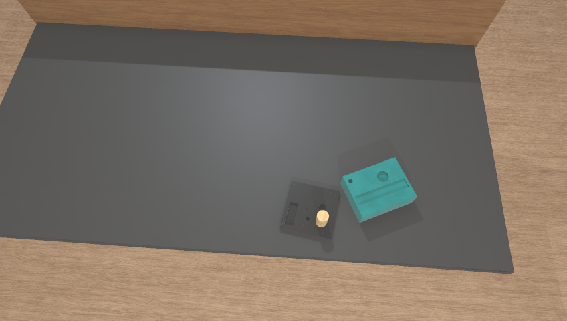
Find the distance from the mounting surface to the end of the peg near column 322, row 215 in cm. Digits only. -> 6
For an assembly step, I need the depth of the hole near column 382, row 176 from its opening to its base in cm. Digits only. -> 1
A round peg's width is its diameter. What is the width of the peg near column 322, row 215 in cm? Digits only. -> 3
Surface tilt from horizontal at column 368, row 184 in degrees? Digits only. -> 0
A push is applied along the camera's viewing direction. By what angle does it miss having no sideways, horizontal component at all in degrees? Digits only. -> 25
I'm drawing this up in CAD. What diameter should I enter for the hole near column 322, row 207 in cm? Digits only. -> 2
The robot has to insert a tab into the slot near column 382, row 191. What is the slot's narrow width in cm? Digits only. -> 3
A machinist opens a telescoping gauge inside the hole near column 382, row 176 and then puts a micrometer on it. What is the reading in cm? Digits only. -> 3
